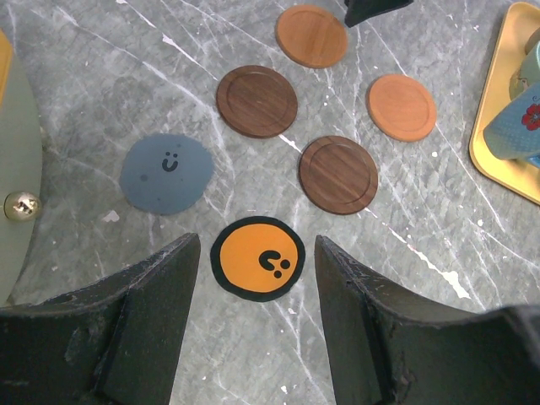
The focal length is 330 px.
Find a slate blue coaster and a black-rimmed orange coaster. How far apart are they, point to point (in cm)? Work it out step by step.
Slate blue coaster: at (167, 169), depth ≈ 32.8 cm
Black-rimmed orange coaster: at (257, 255), depth ≈ 32.0 cm
Offset in the image plane ≈ 12.3 cm
Depth offset = 32.8 − 32.0 = 0.8 cm
Distance = √(offset in the image plane² + depth offset²) = √(12.3² + 0.8²) = 12.3 cm
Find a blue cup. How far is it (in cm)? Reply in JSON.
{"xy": [512, 134], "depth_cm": 37.0}
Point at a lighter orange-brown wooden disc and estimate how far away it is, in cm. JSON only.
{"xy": [310, 35], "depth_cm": 40.0}
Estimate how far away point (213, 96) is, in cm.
35.9
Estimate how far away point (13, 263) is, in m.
0.25
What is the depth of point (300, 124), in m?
0.37
